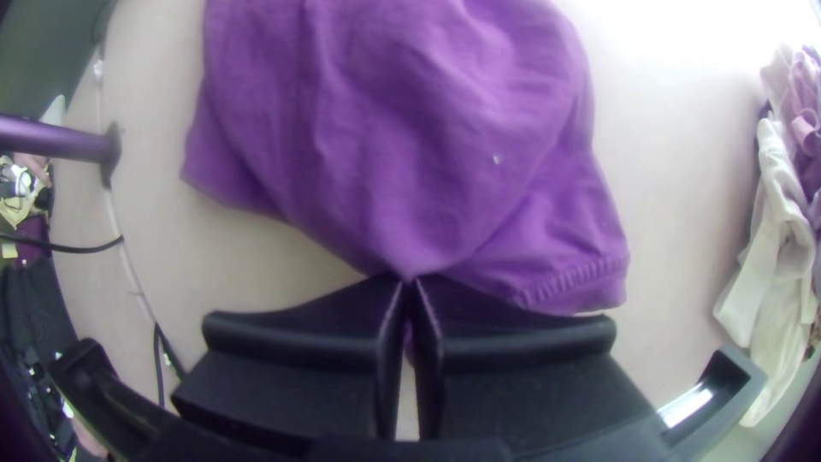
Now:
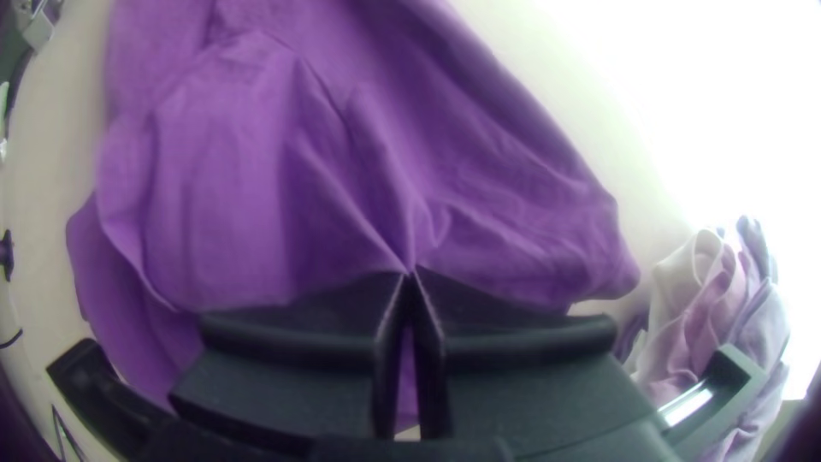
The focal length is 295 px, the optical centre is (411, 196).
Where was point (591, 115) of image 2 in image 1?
out of view
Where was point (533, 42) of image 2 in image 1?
out of view
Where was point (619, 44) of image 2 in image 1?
out of view
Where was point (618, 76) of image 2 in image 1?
out of view
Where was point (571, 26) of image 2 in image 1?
out of view
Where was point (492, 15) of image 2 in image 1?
out of view
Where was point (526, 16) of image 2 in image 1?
out of view
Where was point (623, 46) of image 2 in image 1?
out of view
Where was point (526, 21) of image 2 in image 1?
out of view
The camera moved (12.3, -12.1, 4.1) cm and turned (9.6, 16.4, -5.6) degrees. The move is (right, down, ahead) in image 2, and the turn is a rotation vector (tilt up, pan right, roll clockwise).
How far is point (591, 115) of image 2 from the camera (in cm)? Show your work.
Same point in image 1: out of view, so can't triangulate
Depth by eye ≈ 19.9 cm
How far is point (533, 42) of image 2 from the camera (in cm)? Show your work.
Same point in image 1: out of view, so can't triangulate
Depth by eye ≈ 20.2 cm
